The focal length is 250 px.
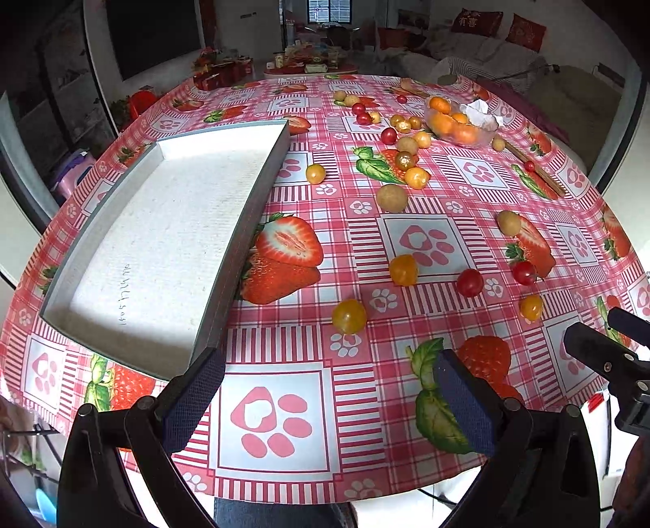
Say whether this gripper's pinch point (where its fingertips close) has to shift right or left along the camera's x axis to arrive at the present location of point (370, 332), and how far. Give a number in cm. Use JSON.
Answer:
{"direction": "right", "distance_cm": 2.8}

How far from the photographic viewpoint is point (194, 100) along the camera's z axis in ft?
1.50

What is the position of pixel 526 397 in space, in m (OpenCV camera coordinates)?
(0.143, 0.086, 0.123)

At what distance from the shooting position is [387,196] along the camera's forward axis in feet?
0.66

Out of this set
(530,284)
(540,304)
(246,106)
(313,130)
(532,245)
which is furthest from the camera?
(246,106)

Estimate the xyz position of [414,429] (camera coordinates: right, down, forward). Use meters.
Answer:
(0.051, 0.089, 0.121)

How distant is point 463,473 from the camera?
101 millimetres

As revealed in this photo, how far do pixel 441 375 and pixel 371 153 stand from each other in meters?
0.26

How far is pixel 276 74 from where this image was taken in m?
1.35

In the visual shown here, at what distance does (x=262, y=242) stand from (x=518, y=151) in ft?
1.50

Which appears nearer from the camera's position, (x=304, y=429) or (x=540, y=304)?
(x=304, y=429)

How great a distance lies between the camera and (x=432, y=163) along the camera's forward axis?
0.883ft

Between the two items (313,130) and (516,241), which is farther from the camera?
(313,130)

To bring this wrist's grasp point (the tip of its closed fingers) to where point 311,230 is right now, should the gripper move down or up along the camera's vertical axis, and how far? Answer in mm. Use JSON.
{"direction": "up", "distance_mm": 74}

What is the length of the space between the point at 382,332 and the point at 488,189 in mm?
235

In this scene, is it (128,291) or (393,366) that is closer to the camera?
(393,366)

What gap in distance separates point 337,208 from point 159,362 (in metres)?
0.19

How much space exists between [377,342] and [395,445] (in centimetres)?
6.7

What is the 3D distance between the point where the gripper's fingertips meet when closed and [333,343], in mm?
25

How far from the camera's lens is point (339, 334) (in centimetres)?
15.7

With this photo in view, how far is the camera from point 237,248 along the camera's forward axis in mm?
164

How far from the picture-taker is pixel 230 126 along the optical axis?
10.35 inches

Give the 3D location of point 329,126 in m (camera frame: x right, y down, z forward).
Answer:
(0.002, -0.221, 0.321)

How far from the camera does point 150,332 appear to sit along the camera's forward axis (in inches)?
5.88

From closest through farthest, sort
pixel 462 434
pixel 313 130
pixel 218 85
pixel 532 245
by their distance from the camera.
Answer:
pixel 462 434 → pixel 532 245 → pixel 313 130 → pixel 218 85

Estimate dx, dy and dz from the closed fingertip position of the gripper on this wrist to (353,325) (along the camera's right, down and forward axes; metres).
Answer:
(0.015, -0.007, 0.016)

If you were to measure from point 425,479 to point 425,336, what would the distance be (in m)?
0.09
